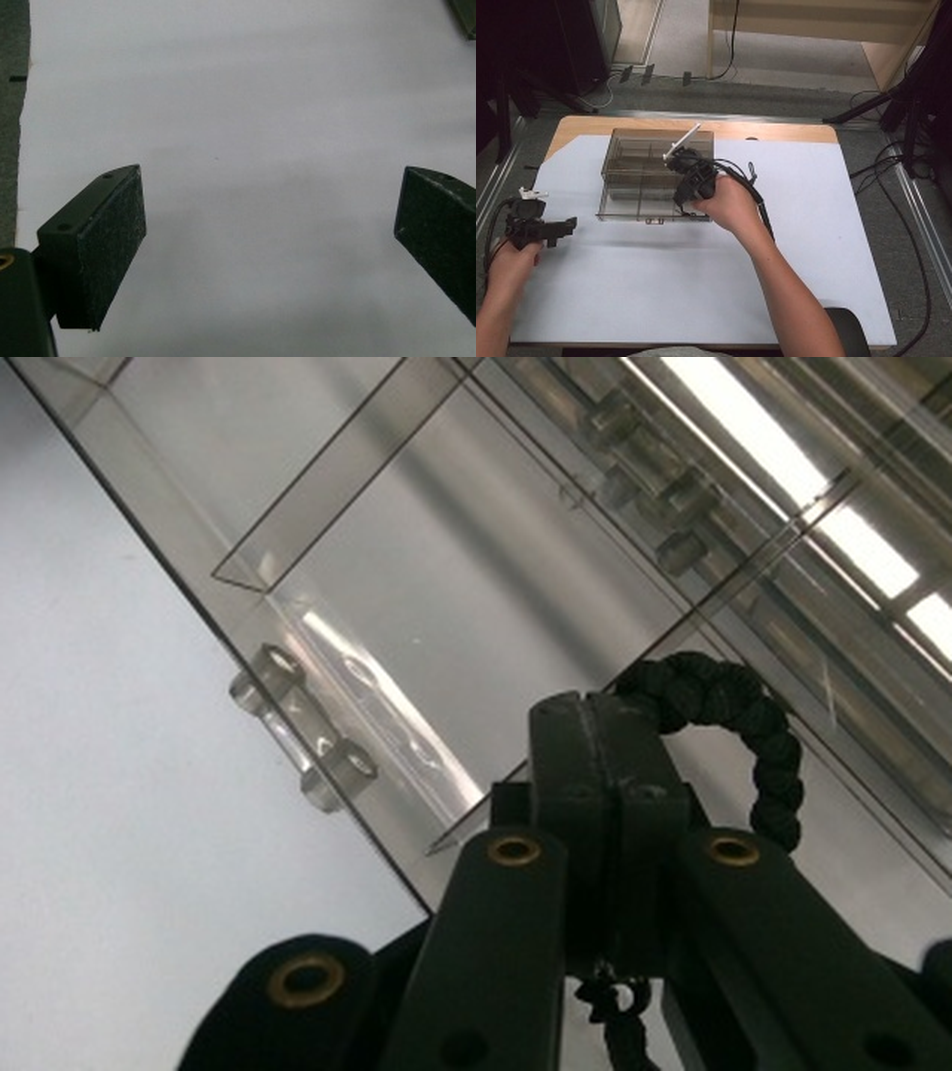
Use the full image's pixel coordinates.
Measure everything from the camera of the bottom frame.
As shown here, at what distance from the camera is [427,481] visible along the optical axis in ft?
0.68

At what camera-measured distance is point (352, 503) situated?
0.702ft

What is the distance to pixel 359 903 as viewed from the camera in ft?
0.68

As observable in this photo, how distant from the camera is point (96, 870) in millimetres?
237

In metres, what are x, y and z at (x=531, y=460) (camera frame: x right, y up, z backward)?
(0.017, 0.079, -0.199)

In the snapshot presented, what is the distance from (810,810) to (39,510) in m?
0.28

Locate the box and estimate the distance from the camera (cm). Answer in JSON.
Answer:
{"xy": [394, 625], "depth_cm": 20.8}

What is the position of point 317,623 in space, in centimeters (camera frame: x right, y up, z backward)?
(-5.1, 2.9, -21.5)

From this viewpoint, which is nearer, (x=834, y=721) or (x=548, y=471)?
(x=834, y=721)

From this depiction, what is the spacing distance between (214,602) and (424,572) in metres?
0.09

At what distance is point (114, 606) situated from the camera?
24.0 cm

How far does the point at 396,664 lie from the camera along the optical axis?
0.21m

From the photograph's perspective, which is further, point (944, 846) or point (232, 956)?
point (232, 956)

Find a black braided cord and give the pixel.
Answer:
(745, 721)

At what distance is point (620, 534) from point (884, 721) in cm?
9.1

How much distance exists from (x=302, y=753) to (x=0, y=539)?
0.20 m

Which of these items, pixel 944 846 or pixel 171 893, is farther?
pixel 171 893

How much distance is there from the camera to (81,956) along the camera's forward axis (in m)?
0.24

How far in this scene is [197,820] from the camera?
22.6 centimetres
